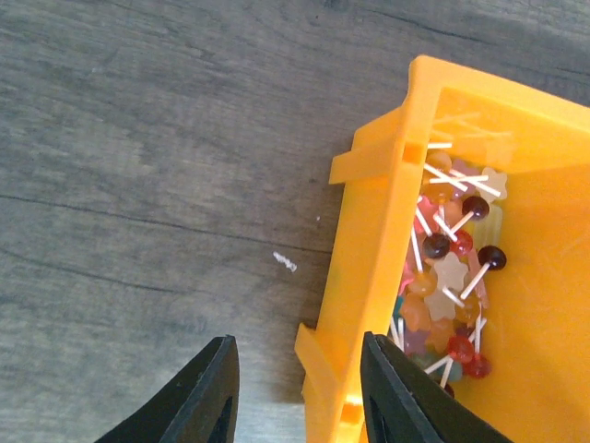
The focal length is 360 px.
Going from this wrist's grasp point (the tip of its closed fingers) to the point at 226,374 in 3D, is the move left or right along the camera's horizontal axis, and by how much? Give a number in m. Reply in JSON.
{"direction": "left", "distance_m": 0.017}

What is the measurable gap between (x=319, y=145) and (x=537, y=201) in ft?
0.388

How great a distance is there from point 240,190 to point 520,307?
0.159 meters

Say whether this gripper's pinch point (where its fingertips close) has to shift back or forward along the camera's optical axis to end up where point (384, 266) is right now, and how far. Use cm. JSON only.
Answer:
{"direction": "forward", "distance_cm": 2.7}

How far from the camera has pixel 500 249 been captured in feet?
0.661

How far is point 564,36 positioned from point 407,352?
220 millimetres

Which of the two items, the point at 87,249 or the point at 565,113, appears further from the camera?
the point at 87,249

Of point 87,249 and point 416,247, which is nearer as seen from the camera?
point 87,249

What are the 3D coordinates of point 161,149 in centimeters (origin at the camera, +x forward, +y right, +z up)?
(17.7, -6.7, 3.7)

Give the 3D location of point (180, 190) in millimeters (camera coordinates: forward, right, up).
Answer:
(179, -59, 17)

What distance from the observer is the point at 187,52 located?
17.8 cm

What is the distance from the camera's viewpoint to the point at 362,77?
0.198 meters

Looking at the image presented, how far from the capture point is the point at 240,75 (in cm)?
18.4

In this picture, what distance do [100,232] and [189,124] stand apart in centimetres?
6.7

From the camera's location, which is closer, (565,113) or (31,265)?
(565,113)

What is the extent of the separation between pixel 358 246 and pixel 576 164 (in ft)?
0.370

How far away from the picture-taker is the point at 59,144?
16.7 cm

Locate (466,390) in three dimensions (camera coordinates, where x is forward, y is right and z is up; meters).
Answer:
(0.204, 0.096, -0.095)

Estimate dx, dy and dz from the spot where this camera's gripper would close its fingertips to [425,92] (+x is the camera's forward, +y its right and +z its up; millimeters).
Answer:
(27, 42, 79)

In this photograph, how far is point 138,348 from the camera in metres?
0.177

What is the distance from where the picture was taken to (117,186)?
0.567 ft

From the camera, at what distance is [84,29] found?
0.550 feet

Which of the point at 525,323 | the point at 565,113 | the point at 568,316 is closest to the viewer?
the point at 565,113

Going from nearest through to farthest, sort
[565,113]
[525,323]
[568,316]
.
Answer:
1. [565,113]
2. [568,316]
3. [525,323]

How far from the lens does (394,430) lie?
66 mm

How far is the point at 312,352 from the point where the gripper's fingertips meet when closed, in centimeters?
7.4

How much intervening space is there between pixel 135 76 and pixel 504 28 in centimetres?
21.5
